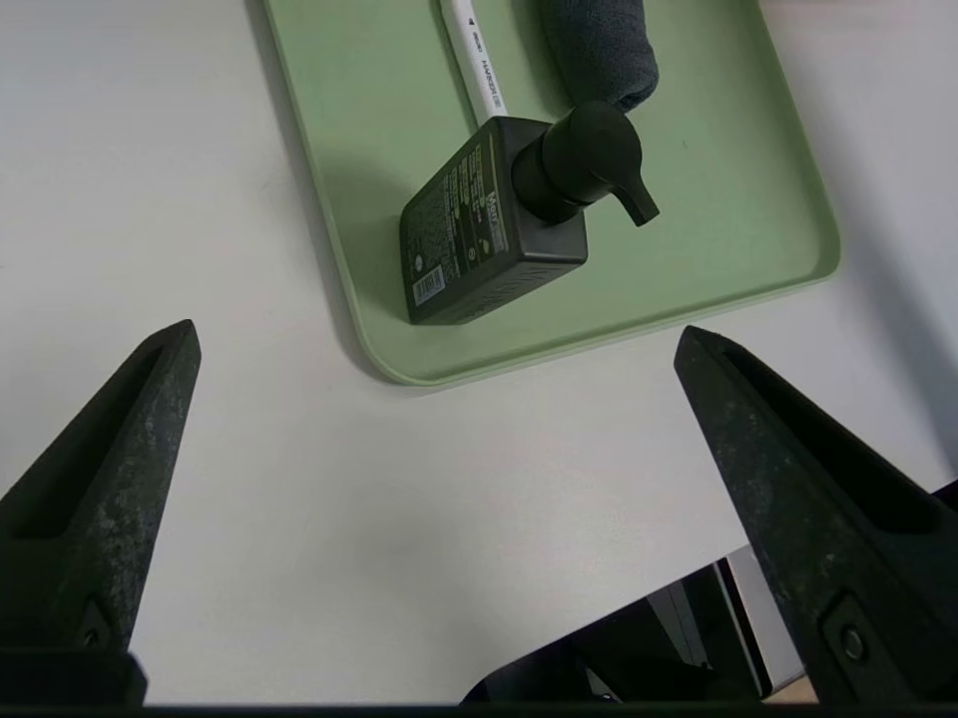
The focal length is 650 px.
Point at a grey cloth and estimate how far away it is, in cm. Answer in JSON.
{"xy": [593, 28], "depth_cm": 36.9}
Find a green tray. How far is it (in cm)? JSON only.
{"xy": [739, 242], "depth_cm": 43.3}
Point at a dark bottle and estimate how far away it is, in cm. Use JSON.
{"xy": [491, 217], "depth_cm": 25.1}
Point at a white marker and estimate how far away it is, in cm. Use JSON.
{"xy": [482, 78], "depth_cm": 36.0}
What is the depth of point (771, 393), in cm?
10.0
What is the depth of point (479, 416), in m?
0.337
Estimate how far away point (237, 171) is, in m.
0.316
